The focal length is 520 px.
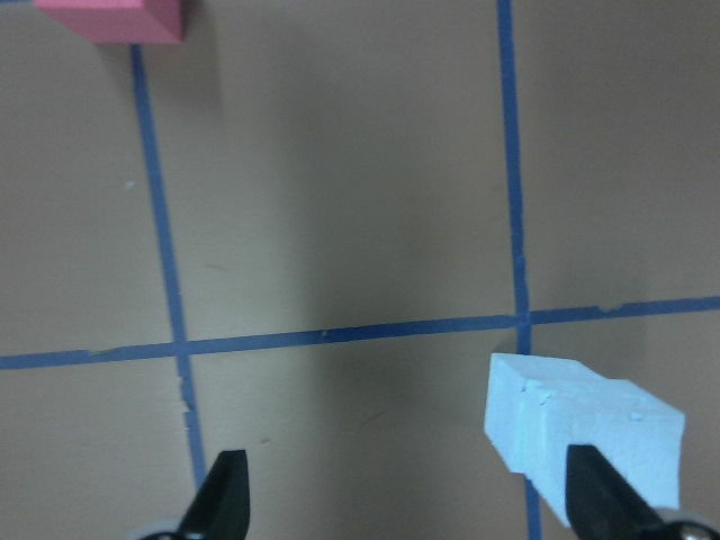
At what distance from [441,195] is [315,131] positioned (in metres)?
0.095

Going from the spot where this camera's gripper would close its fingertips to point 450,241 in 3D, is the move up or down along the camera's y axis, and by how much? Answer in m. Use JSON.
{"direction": "up", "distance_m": 0.079}

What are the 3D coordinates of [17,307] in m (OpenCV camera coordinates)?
(-0.237, 0.024, 0.357)

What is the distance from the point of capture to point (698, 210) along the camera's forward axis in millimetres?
359

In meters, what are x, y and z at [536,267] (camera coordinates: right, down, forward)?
(0.120, -0.003, 0.361)

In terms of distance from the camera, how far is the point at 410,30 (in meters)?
0.340

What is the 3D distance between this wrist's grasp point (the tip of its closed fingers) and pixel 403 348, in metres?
0.206

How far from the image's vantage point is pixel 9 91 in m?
0.340

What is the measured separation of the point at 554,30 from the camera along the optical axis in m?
0.342

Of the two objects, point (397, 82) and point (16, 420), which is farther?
point (16, 420)

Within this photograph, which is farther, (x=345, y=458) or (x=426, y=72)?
(x=345, y=458)

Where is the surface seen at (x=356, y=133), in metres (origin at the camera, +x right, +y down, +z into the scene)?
(-0.005, -0.093, 0.348)

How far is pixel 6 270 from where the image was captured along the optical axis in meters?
0.354

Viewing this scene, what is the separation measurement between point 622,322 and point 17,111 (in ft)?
1.424

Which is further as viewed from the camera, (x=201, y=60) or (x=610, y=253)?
(x=610, y=253)

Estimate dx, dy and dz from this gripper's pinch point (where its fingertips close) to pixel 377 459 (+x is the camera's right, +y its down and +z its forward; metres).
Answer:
(-0.002, 0.077, 0.215)

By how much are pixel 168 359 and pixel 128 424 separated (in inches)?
2.21

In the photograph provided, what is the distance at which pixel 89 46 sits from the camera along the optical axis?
13.25 inches

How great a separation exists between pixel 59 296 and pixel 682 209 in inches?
17.00

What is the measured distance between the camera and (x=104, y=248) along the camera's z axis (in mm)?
353

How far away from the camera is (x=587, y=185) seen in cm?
35.5

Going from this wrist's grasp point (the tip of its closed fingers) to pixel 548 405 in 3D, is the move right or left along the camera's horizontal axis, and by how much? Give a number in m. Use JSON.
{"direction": "right", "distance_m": 0.088}

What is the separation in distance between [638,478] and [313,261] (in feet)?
0.741

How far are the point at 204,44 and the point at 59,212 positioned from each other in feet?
0.486

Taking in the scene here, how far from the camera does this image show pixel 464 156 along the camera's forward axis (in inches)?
13.83
